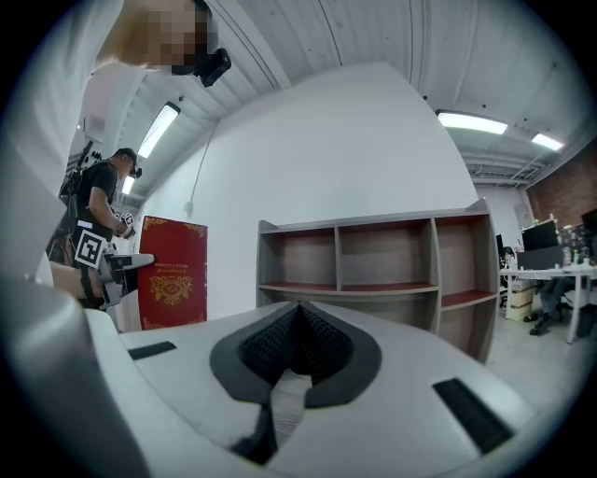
far object pixel <292, 269> vs pixel <256, 182>	pixel <256, 182>
far object pixel <299, 132> vs pixel <295, 286>	pixel <299, 132>
far object pixel <235, 224> vs pixel <420, 240>	pixel <235, 224>
pixel <326, 251> z-depth	58 centimeters
